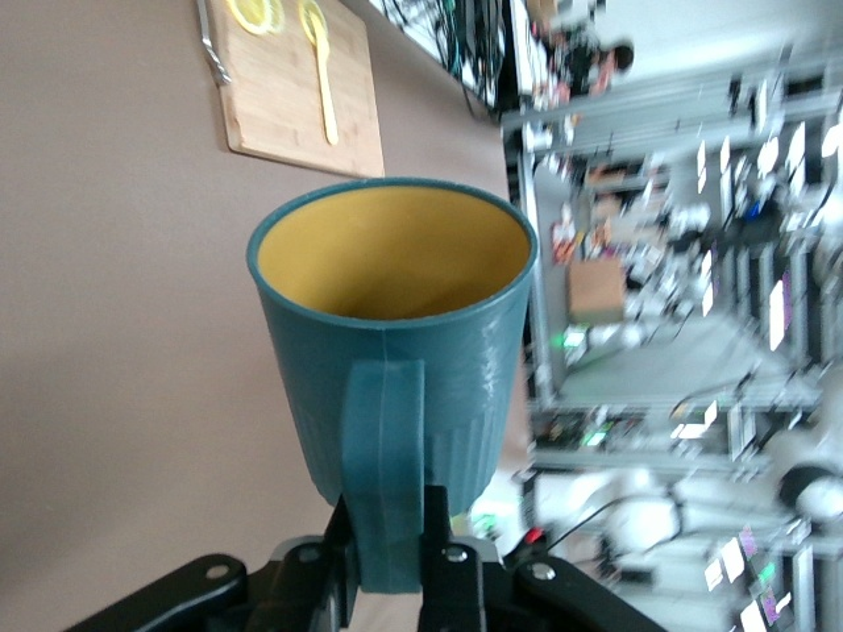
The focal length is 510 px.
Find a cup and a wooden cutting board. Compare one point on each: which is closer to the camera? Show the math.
Cup: at (393, 279), depth ≈ 18.6 cm
Wooden cutting board: at (270, 98), depth ≈ 55.3 cm
Compare the depths: 18.6 < 55.3
Closer to the camera: cup
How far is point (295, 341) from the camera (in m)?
0.127
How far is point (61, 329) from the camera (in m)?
0.345
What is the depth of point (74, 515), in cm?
34.6
